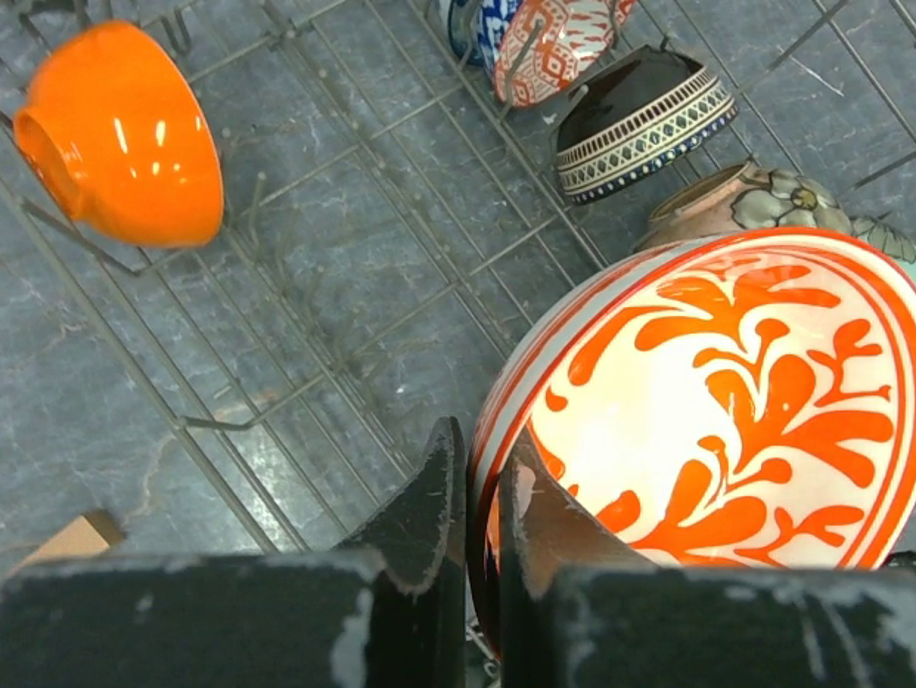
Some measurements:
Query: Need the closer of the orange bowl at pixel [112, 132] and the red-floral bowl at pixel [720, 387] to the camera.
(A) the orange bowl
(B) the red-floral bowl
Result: B
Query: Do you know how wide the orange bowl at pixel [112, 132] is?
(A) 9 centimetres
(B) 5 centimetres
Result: A
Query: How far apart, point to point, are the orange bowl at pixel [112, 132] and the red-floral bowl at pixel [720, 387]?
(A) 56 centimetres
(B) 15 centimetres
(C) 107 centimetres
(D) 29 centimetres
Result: D
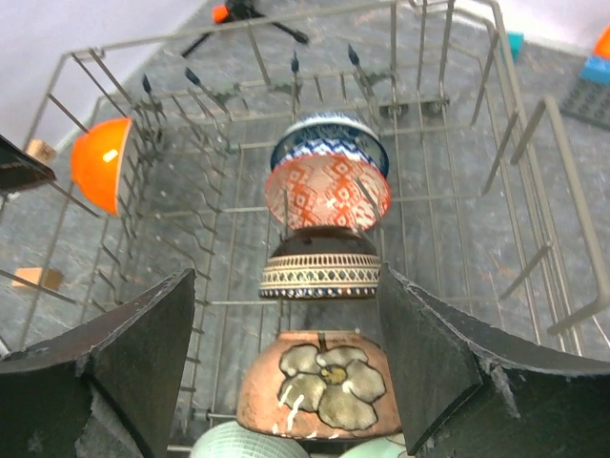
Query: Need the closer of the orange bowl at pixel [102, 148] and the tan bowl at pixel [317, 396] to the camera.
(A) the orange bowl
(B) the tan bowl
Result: B
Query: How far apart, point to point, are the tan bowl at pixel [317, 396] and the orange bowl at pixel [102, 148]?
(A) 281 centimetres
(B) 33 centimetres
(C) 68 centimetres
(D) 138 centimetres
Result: B
